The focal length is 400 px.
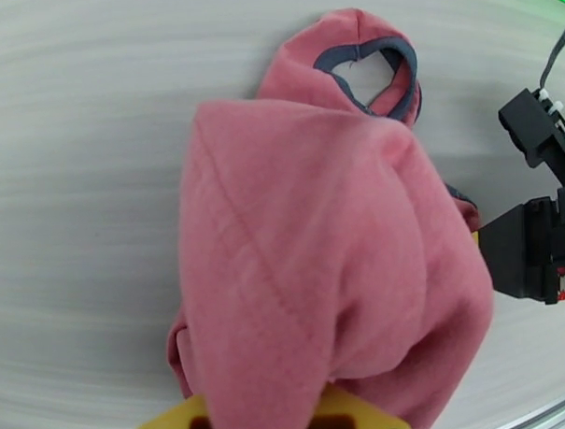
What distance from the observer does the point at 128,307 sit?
254 mm

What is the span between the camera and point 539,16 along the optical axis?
41.1 centimetres

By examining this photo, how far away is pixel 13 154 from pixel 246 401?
31.5cm

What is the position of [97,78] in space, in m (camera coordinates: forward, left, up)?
(0.296, 0.158, 0.117)

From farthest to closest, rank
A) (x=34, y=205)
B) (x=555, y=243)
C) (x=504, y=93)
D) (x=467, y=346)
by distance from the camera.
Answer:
(x=504, y=93)
(x=34, y=205)
(x=555, y=243)
(x=467, y=346)

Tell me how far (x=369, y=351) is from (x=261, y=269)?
0.031 metres

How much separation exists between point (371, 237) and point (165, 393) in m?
0.228

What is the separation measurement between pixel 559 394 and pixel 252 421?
38.3cm

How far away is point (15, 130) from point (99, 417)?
24.6cm

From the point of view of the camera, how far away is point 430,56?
0.346m

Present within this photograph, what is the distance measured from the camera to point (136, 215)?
27.1 cm

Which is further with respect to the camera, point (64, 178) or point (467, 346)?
point (64, 178)

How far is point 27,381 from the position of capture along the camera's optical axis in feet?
0.740

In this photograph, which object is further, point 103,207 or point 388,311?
point 103,207

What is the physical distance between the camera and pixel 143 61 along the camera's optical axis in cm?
30.5

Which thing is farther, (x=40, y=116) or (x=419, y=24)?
(x=419, y=24)

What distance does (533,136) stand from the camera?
227 millimetres

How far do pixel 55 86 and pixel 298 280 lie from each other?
12.86 inches

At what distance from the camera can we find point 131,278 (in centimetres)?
25.9

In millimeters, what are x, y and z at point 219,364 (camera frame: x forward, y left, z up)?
(64, 11, -26)

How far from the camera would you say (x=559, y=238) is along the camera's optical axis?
0.627ft

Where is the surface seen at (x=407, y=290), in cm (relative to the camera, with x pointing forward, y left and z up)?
(7.6, -2.6, -1.5)

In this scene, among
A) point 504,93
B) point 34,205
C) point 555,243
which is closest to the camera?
point 555,243
